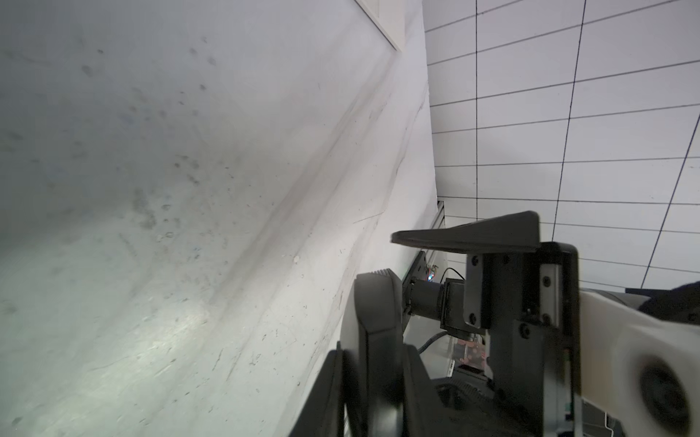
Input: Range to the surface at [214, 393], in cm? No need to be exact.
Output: It's about 17cm away.
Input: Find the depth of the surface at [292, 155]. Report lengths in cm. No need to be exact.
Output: 22cm or so.
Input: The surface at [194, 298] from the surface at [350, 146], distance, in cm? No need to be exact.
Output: Estimated: 21cm.
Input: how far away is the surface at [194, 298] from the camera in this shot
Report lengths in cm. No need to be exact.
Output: 16cm.
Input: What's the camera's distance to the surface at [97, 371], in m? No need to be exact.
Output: 0.12m or so.
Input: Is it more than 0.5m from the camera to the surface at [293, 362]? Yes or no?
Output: no
